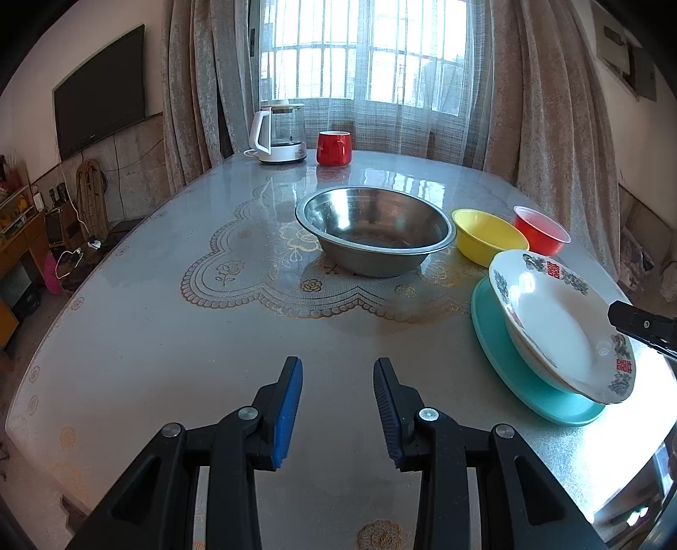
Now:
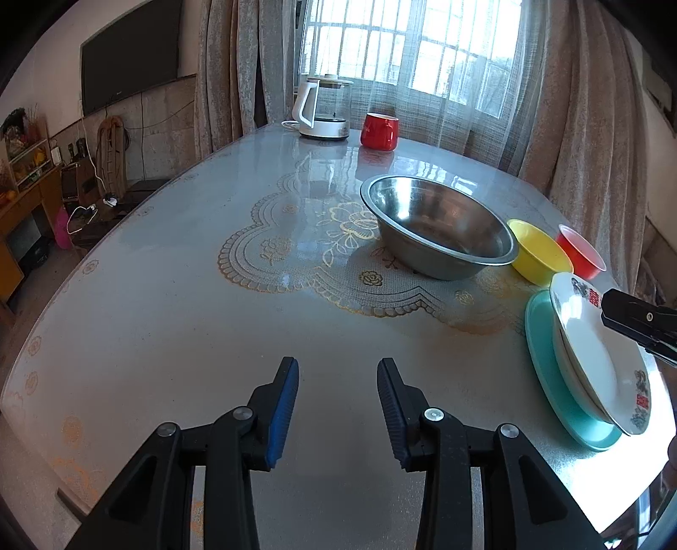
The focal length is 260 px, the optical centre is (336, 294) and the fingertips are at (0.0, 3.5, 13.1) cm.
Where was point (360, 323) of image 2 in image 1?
[298, 325]
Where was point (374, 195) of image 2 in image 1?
[309, 212]
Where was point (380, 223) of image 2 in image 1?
[316, 235]
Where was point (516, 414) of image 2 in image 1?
[464, 398]
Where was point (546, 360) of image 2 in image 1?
[497, 340]
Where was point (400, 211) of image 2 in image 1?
[339, 221]
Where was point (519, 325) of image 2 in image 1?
[466, 309]
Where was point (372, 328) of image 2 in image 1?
[309, 328]
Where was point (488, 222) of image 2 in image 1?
[427, 215]
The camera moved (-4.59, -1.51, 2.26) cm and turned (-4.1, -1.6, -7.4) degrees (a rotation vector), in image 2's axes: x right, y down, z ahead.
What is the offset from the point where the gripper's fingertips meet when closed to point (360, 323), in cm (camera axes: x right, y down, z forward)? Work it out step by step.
In image 1: (298, 325)
Lens distortion: small
With the camera's turn undone = (298, 325) rotated by (4.1, 1.6, 7.4) degrees = (303, 302)
Disparity in x = 303 - 360 = -57 px
Pixels from centre = 303 - 336 = -33 px
Depth = (focal length × move right - pixels from centre × move ahead) / disparity = (260 × (-4.59) - (-33) × 2.26) / (-57) = (-1193.4 - (-74.58)) / (-57) = -1118.82 / (-57) = 19.6 cm
Right of the camera = (x - centre x) × depth / focal length = (360 - 336) × 19.6 / 260 = 1.8 cm
Down from the camera = (y - centre y) × depth / focal length = (323 - 294) × 19.6 / 260 = 2.2 cm
From the fingertips = (right, down, depth) - fingertips = (1.8, 2.2, 19.6) - (0.0, 3.5, 13.1) = (1.8, -1.3, 6.5) cm
Between the fingers? no
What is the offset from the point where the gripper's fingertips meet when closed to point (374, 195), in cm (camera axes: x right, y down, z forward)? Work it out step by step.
In image 1: (309, 212)
Lens distortion: small
With the camera's turn undone = (309, 212) rotated by (4.1, 1.6, 7.4) degrees = (328, 189)
Disparity in x = 328 - 374 = -46 px
Pixels from centre = 328 - 336 = -8 px
Depth = (focal length × move right - pixels from centre × move ahead) / disparity = (260 × (-4.59) - (-8) × 2.26) / (-46) = (-1193.4 - (-18.08)) / (-46) = -1175.32 / (-46) = 25.6 cm
Right of the camera ≈ 3.9 cm
Down from the camera ≈ -10.4 cm
From the fingertips = (right, down, depth) - fingertips = (3.9, -10.4, 25.6) - (0.0, 3.5, 13.1) = (3.9, -13.9, 12.5) cm
Between the fingers? no
